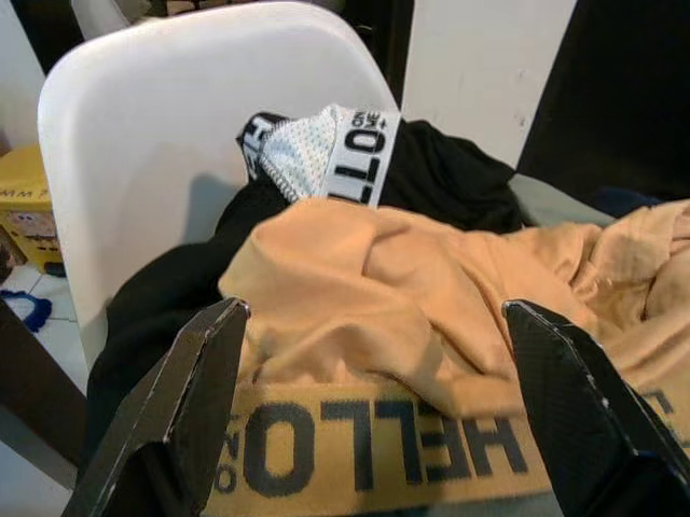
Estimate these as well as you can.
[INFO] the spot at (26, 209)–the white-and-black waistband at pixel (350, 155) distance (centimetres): 110.2
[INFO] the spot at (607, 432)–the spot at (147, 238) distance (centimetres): 29.2
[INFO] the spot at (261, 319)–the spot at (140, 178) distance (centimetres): 20.5
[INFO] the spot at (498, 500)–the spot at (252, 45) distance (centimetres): 34.5
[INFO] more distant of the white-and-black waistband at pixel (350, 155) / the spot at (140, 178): spot at (140, 178)
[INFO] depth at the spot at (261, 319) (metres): 0.139
